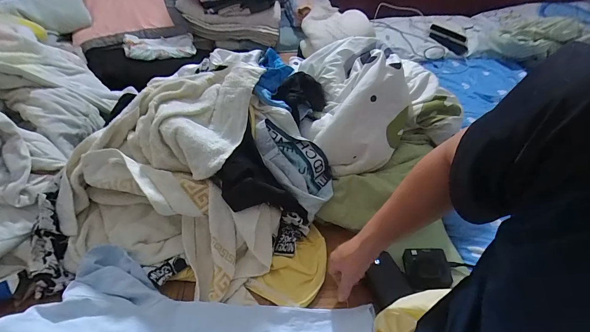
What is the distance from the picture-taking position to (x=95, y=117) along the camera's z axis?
77.7 centimetres

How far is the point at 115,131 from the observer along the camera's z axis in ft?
1.99

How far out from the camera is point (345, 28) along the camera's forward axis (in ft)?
4.10

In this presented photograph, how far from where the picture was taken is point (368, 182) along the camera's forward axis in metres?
0.63

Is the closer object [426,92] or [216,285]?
[216,285]

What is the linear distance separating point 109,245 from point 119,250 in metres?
0.02

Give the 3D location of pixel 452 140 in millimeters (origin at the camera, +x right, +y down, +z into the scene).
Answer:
(218, -36, 419)

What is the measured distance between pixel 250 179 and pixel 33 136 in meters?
0.48

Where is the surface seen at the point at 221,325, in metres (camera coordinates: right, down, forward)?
(-0.128, 0.275, 0.524)

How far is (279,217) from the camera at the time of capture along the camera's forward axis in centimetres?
61.7

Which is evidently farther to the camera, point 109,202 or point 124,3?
point 124,3

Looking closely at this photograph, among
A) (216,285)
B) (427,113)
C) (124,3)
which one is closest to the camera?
(216,285)

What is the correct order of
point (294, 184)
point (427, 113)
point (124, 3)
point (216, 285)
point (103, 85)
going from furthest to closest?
point (124, 3) → point (103, 85) → point (427, 113) → point (294, 184) → point (216, 285)

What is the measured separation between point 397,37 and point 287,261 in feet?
3.99

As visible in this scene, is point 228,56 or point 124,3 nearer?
point 228,56

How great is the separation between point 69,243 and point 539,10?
238.9cm

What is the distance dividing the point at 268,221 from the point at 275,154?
0.14m

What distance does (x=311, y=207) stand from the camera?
611mm

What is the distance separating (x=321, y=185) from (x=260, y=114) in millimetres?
204

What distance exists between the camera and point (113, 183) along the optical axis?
0.58 meters

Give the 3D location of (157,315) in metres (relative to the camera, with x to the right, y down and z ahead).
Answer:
(-0.235, 0.254, 0.515)

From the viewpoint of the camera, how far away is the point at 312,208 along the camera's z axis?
61.2cm

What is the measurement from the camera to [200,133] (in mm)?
593
